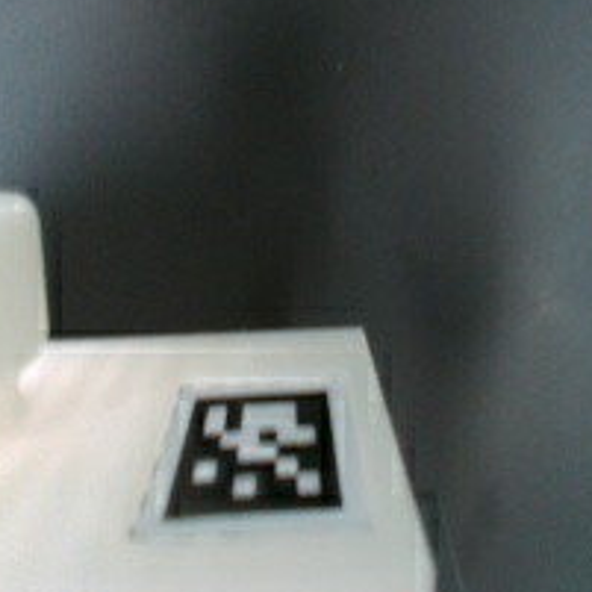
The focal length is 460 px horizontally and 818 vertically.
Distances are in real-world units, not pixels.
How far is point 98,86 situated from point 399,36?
63 millimetres

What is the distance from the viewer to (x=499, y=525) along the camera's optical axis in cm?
11.7

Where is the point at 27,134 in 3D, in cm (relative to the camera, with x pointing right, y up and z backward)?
(-5.6, 1.9, -9.7)

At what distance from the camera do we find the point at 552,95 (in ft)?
0.329

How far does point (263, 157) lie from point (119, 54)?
0.032 m

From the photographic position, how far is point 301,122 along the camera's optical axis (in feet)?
0.326

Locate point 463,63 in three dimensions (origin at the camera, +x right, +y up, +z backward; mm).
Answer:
(36, 28, -98)

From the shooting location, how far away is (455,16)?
97mm

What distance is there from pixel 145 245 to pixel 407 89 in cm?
6.0

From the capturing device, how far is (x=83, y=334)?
4.13 inches

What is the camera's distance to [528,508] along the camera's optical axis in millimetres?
116

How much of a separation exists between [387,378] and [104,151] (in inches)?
2.70

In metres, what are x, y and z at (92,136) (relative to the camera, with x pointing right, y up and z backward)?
(-0.043, 0.019, -0.098)

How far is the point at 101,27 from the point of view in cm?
9.5

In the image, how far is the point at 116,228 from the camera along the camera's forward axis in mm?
101

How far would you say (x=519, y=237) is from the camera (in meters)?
0.105

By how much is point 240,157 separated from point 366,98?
0.092 ft
